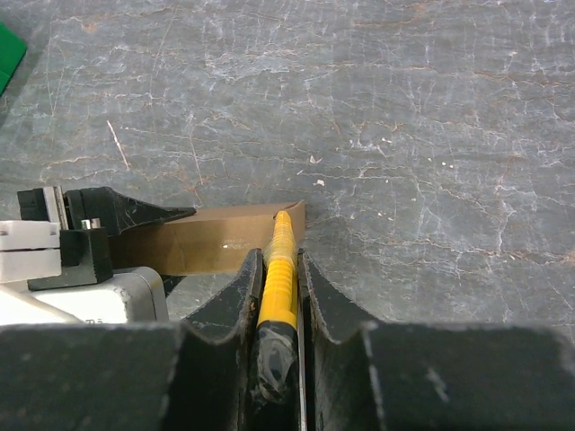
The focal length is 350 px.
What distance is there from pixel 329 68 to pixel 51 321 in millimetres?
346

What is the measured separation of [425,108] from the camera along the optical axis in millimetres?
343

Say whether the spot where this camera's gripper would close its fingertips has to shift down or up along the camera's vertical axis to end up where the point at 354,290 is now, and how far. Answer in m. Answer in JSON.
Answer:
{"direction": "down", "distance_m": 0.050}

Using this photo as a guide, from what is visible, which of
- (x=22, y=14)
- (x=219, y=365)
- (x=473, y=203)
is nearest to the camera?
(x=219, y=365)

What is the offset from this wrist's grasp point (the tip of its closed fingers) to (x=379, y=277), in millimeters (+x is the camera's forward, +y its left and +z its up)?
(171, -88, -37)

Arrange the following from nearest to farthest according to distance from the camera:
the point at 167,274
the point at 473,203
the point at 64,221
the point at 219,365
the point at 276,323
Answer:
the point at 219,365 < the point at 276,323 < the point at 64,221 < the point at 167,274 < the point at 473,203

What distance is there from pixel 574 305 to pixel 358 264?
0.591 ft

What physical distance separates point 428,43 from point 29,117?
1.517 feet

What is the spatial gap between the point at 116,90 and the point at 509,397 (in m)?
0.463

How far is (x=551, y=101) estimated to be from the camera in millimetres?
326

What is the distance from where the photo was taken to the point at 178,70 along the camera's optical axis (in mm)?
397

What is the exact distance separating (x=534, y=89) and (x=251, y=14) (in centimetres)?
30.3

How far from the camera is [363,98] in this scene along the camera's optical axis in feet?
1.166

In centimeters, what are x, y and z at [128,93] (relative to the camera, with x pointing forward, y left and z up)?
(40.2, 18.2, 14.1)

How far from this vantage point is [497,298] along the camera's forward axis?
301 mm

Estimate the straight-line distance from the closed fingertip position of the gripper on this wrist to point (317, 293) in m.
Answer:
0.053

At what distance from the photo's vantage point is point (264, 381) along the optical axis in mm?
77

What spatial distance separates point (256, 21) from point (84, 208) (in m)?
0.332

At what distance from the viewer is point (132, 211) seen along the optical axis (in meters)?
0.191

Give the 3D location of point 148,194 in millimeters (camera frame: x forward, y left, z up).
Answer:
(373, 146, 23)

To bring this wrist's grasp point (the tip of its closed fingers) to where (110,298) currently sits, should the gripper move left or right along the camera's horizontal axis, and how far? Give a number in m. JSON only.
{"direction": "left", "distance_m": 0.047}

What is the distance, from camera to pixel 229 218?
212 millimetres

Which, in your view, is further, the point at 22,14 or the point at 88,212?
the point at 22,14

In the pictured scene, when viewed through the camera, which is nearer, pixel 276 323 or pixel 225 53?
pixel 276 323

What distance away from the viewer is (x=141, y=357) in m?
0.032

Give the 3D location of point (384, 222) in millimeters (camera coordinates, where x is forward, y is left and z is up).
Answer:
(329, -92, -6)

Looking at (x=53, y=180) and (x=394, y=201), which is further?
(x=53, y=180)
